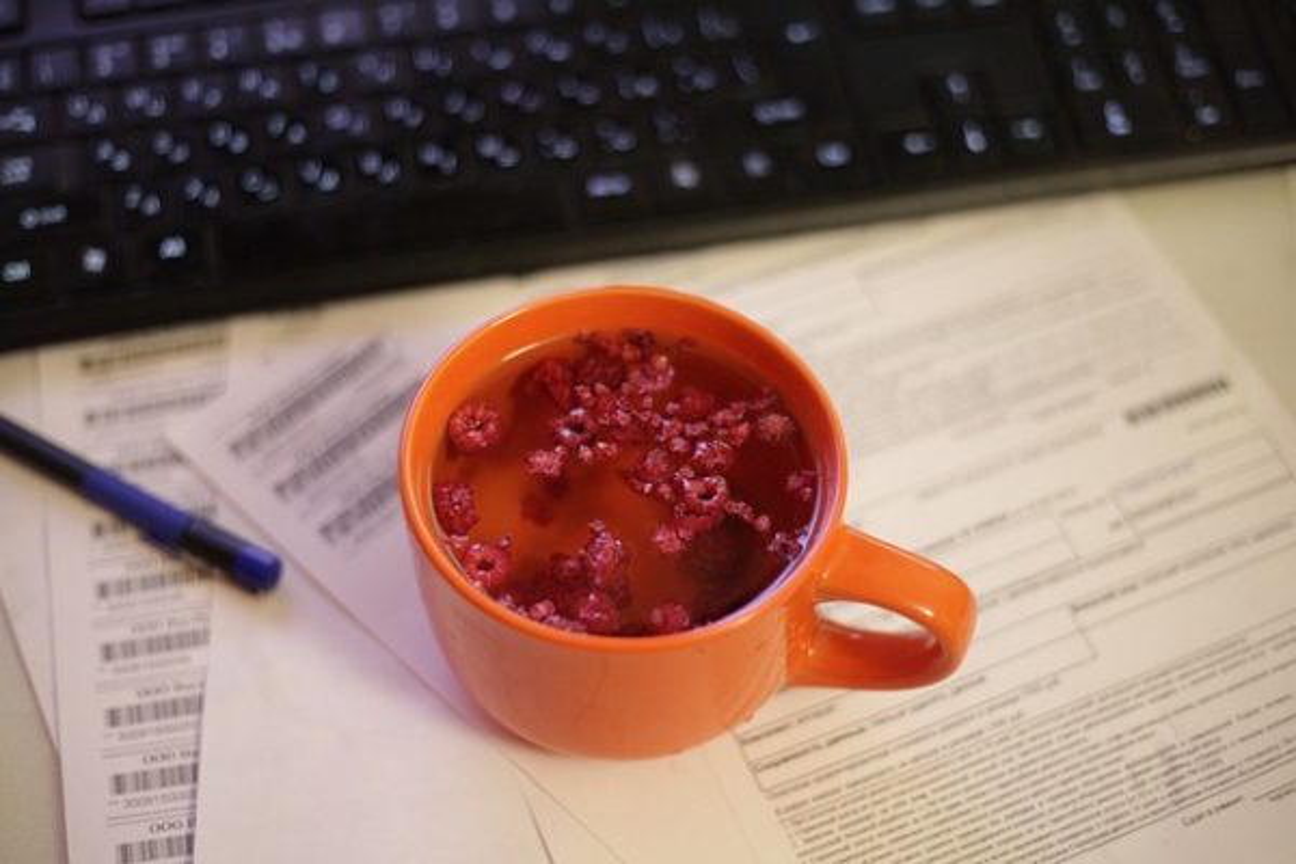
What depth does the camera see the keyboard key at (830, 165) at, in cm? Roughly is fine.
51cm
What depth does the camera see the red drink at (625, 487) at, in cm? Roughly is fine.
41cm
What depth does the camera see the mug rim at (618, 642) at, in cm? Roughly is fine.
37cm
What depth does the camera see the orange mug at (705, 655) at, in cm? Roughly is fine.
38cm
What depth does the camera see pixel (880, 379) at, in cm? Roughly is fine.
49cm
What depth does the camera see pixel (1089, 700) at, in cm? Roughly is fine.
44cm
